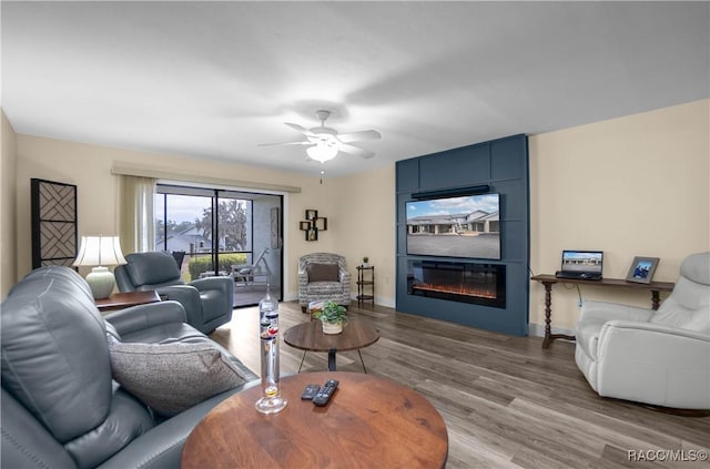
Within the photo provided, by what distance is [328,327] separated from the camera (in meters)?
2.51

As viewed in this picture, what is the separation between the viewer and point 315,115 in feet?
10.3

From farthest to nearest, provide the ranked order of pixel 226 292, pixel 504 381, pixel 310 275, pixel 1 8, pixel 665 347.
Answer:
pixel 310 275
pixel 226 292
pixel 504 381
pixel 665 347
pixel 1 8

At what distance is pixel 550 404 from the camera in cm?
232

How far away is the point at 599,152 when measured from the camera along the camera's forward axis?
3.44m

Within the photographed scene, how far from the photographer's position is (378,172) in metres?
5.71

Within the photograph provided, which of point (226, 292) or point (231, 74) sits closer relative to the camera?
point (231, 74)

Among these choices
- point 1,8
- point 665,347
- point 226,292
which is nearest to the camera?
point 1,8

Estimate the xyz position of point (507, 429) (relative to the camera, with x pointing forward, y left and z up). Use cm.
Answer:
(204, -98, -125)

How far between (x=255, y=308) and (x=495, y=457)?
14.3ft

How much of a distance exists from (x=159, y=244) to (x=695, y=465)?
5.94 meters

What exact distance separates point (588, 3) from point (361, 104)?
5.61 feet

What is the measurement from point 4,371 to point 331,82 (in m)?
2.40

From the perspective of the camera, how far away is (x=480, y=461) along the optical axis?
1.76 m

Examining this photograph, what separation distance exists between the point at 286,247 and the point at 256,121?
3148 millimetres

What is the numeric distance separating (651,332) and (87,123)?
5.36 meters

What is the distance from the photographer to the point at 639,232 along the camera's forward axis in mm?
3219

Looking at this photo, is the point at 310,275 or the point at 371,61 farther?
the point at 310,275

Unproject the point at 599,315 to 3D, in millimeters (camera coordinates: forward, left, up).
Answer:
(2875, -2211, -732)

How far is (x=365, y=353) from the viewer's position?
3.34 meters

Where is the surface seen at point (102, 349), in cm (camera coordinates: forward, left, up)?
(105, 83, -38)

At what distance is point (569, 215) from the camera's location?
3660mm
